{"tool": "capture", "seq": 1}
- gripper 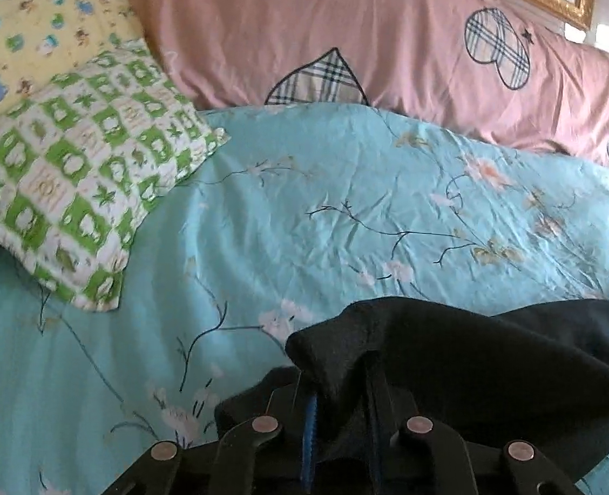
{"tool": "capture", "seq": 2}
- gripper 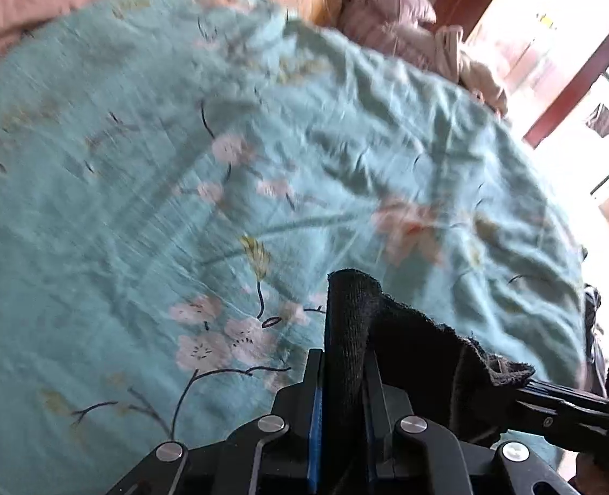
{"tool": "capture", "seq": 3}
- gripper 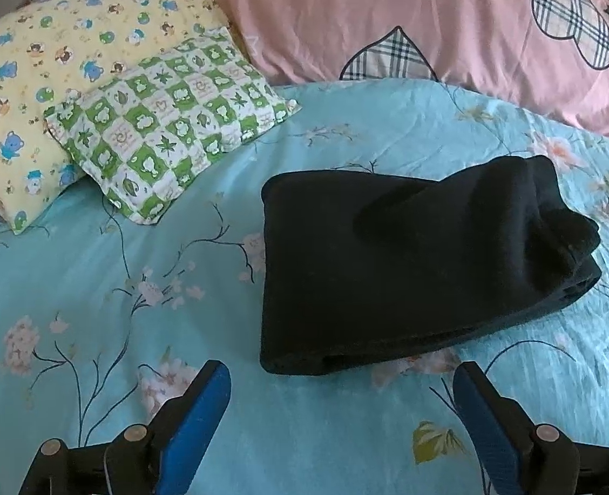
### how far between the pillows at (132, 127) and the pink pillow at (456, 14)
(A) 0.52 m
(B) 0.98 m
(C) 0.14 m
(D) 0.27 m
A

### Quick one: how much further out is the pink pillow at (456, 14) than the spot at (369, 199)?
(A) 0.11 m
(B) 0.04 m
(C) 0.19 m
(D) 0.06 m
C

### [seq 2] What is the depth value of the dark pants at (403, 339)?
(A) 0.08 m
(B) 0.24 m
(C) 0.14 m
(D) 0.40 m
C

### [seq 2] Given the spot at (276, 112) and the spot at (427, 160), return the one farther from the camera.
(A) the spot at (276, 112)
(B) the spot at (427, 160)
B

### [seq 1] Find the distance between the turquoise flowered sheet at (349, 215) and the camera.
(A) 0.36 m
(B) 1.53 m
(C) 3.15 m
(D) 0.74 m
A

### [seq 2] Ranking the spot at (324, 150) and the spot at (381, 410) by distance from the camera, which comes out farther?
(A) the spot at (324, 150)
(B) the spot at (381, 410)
A

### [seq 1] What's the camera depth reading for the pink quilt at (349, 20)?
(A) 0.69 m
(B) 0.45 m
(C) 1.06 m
B

